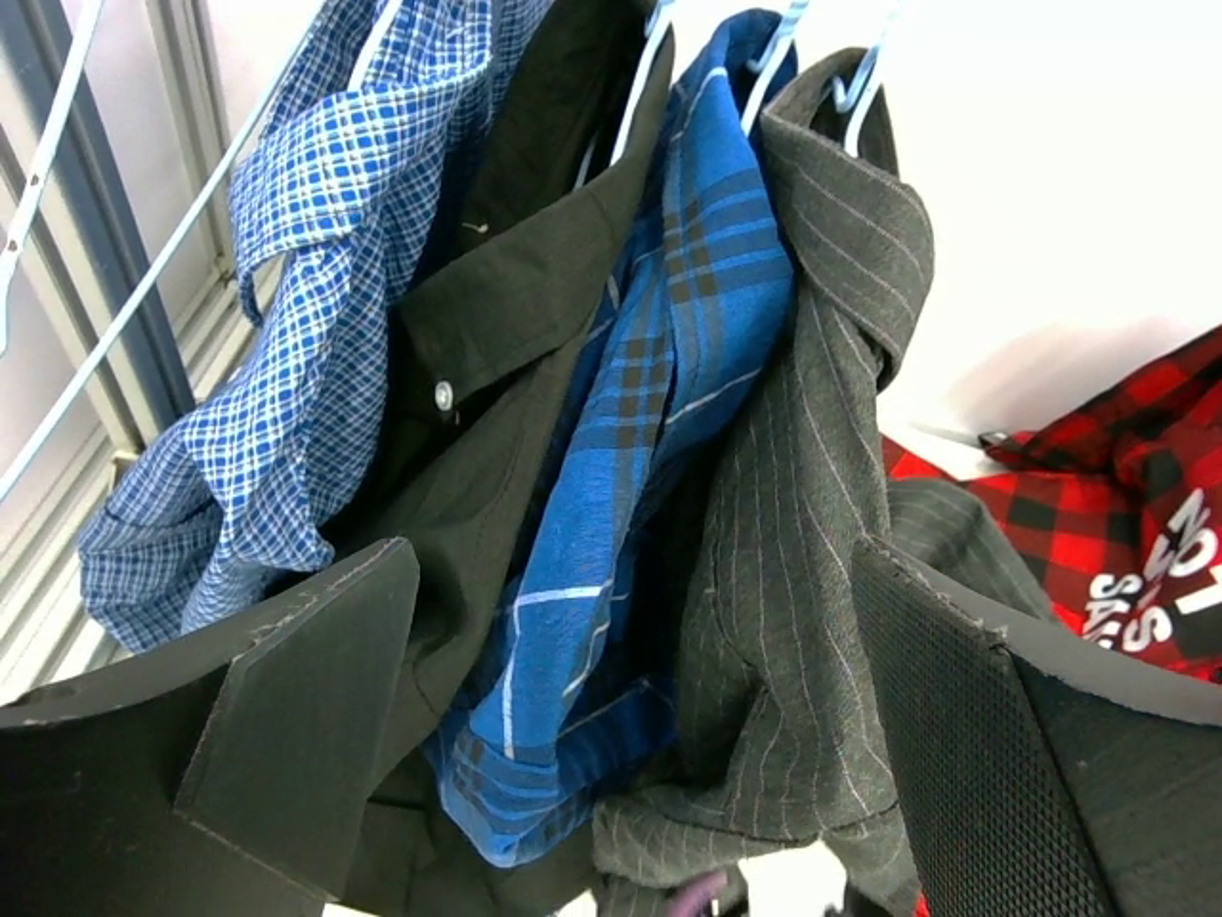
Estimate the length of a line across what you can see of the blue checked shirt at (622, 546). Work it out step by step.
Actual span ≈ 25.1 cm
Opposite edges: (504, 865), (761, 175)
Apparent span = √((761 − 504)² + (865 − 175)²) = 736 px
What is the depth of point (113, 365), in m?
0.404
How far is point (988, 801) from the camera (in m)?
0.091
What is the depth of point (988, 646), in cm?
9.0
